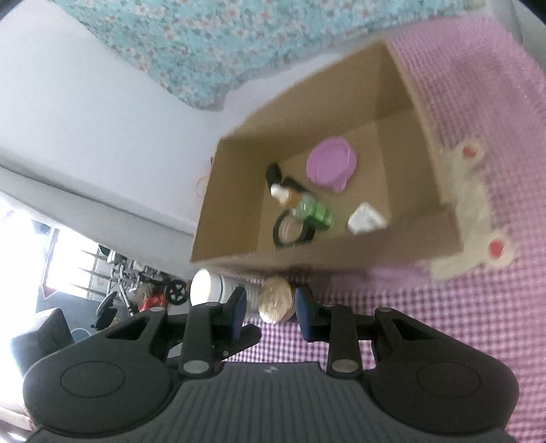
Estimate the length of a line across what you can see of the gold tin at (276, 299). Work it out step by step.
Actual span ≈ 5.4 cm
Opposite edges: (276, 276), (276, 323)
Span in the image = 323 − 276 = 47 px
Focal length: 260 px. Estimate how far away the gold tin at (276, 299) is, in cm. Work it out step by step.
Depth = focal length × actual span ÷ span in the image = 260 × 5.4 ÷ 47 = 29.9 cm
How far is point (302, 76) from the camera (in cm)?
87.8
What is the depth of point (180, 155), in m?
0.952
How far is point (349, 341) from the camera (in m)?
0.069
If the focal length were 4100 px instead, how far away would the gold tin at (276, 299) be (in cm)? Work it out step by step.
Depth = focal length × actual span ÷ span in the image = 4100 × 5.4 ÷ 47 = 471.1 cm
